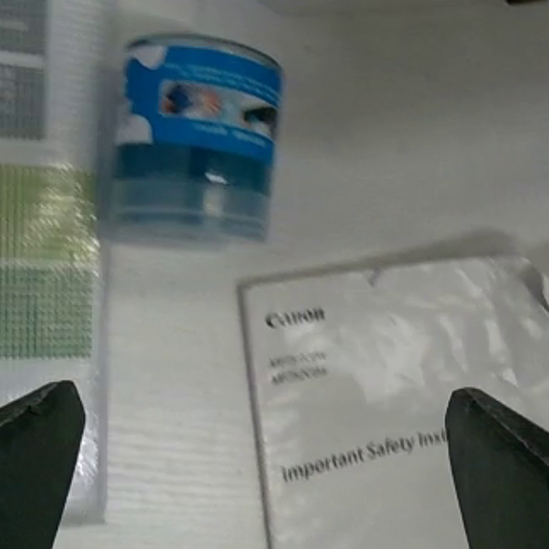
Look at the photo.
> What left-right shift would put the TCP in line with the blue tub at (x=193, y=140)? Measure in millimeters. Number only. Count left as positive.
29
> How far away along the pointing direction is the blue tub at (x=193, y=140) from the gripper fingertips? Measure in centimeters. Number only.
12
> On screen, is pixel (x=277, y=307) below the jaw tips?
no
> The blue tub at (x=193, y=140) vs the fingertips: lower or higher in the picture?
higher
